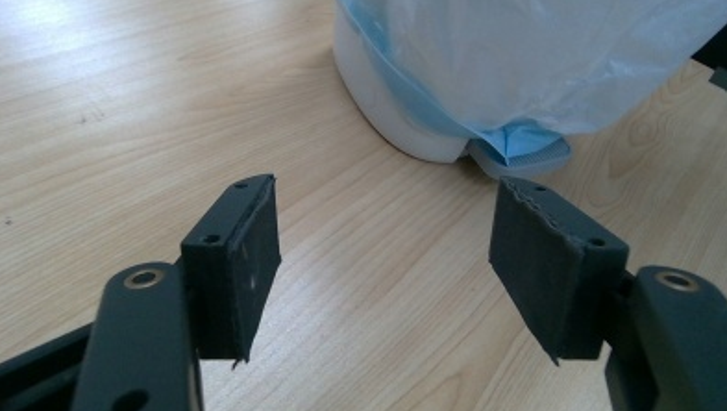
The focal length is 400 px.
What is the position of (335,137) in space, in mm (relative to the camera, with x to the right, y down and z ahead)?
(-20, -47, 283)

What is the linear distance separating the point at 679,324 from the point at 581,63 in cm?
15.9

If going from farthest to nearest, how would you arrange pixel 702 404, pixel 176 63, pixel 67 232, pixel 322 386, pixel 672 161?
pixel 672 161 > pixel 176 63 > pixel 67 232 > pixel 322 386 > pixel 702 404

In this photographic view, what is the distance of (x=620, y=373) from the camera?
72mm

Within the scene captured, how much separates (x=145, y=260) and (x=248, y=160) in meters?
0.09

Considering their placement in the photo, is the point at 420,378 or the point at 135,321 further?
the point at 420,378

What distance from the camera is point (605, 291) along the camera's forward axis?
7.8 centimetres

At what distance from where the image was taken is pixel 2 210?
0.20 metres

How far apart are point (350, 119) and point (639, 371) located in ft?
0.83

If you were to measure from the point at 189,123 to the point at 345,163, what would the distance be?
0.349 feet

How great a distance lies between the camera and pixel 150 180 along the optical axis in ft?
0.76

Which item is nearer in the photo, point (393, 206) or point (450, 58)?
point (450, 58)

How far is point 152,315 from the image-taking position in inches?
2.49

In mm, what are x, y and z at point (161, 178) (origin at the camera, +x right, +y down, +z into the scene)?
(-119, -16, 235)

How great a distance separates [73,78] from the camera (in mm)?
271

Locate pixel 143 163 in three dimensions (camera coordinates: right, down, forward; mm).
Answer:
(-132, -25, 239)

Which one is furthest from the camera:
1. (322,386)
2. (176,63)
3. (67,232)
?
(176,63)

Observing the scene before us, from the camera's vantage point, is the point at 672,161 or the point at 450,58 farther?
the point at 672,161

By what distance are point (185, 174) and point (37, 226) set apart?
3.01 inches

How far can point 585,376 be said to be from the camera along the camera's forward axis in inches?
8.19

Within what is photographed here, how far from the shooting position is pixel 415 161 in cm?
28.2

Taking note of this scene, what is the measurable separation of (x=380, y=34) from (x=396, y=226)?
11.4 centimetres

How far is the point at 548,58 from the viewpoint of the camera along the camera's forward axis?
0.18 meters
